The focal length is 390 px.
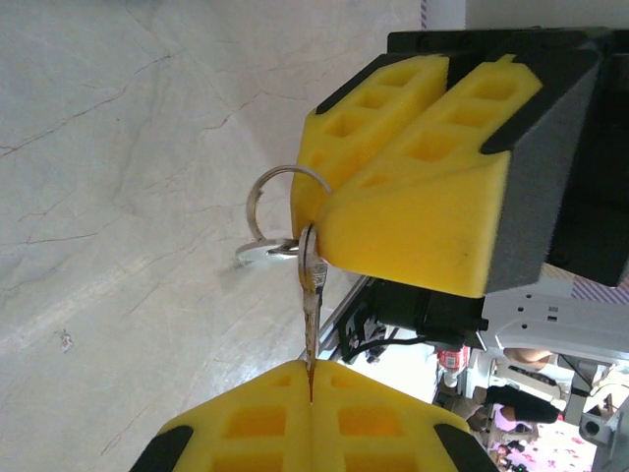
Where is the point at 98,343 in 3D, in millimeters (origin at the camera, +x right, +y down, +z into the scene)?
(-111, 56, 202)

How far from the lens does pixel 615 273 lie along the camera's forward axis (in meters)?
0.112

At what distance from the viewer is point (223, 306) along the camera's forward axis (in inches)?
11.08

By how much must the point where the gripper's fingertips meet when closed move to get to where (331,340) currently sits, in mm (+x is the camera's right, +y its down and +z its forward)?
(25, 84, 351)

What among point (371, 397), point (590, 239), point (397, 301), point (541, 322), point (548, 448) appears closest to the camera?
point (371, 397)

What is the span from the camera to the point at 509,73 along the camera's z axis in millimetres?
90

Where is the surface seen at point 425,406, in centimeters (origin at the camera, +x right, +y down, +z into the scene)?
(2.1, 3.0, 6.9)

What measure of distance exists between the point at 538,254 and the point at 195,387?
240 millimetres

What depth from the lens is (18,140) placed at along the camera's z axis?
16.0 centimetres

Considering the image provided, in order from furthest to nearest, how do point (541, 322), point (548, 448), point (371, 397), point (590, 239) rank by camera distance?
point (548, 448)
point (541, 322)
point (590, 239)
point (371, 397)

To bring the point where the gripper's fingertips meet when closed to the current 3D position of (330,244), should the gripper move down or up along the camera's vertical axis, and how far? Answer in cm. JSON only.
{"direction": "up", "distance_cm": 3.4}

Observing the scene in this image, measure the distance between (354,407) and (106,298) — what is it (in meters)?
0.175

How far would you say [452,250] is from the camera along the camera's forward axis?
79mm

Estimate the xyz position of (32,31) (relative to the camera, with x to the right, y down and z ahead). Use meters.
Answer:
(-0.115, -0.085, 0.159)

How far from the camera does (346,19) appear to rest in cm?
37.8

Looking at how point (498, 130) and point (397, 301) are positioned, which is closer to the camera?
point (498, 130)

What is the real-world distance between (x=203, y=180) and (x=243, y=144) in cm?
4.6

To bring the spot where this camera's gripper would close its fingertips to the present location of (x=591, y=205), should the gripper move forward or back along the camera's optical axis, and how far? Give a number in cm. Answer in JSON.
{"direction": "forward", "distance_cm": 1.9}

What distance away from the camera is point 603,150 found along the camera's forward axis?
0.106 metres

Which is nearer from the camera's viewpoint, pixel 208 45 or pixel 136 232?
pixel 136 232

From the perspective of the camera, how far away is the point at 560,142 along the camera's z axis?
0.271 ft

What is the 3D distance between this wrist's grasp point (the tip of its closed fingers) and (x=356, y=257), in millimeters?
34

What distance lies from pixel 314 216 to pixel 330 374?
35 millimetres

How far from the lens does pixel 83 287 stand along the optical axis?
0.191 m

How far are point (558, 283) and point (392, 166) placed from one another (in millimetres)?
436

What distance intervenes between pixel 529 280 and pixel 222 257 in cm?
21.1
